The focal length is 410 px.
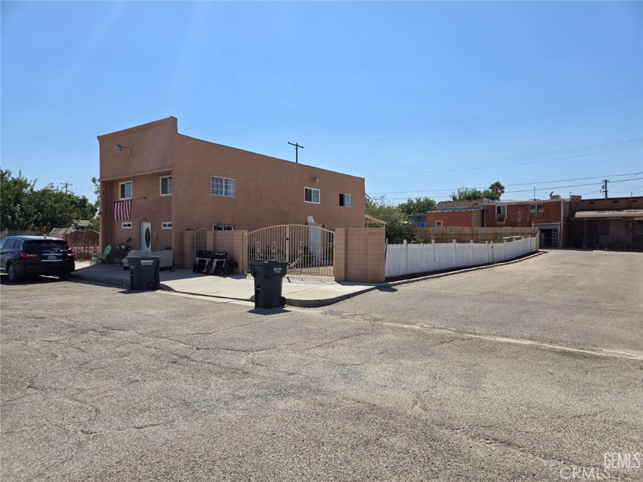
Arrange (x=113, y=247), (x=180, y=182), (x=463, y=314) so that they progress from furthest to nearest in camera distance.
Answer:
(x=113, y=247) > (x=180, y=182) > (x=463, y=314)

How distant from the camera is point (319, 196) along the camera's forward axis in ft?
93.9

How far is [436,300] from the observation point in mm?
10797

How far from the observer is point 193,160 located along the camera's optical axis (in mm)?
19344

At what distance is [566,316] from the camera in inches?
346

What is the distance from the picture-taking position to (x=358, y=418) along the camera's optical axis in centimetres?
394

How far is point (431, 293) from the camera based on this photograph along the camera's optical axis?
11.9 meters

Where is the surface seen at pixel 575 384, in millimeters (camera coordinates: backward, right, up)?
(-4891, 3054, -1725)

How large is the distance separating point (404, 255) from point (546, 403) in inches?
438

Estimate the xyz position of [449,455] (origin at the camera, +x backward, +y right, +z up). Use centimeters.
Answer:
(-326, 103, -172)

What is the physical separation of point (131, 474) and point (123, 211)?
2115 centimetres

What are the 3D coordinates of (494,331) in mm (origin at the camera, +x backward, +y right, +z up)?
(-7621, 3241, -1688)

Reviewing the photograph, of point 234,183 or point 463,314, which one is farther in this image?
point 234,183

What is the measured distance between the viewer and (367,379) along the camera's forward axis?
5.06m

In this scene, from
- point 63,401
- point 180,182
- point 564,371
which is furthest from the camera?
point 180,182

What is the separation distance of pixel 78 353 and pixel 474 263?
19000 mm

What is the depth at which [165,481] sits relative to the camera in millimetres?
2930

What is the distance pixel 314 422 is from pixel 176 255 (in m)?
16.5

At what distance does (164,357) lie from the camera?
5918 millimetres

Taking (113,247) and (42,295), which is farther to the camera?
(113,247)

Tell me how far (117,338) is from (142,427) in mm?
3712

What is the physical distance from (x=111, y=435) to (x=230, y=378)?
1621mm

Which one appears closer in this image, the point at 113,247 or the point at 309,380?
the point at 309,380
